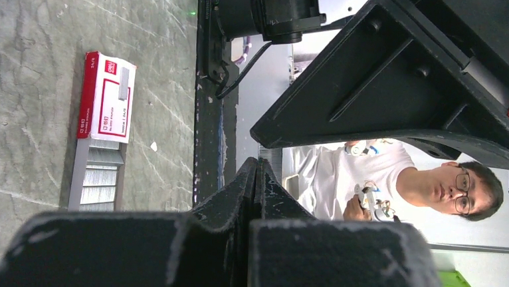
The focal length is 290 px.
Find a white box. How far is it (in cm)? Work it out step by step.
Location: (107, 98)
Endpoints: (102, 139), (111, 57)
Apparent size = √((111 - 102)² + (139 - 57)²) = 82 px
Real size ≈ 6.5 cm
Distance = focal length · real size / apparent size = 290 · 6.5 / 82 = 23.0 cm
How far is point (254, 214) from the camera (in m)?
0.079
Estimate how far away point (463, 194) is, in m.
0.909
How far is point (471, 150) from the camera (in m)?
0.134
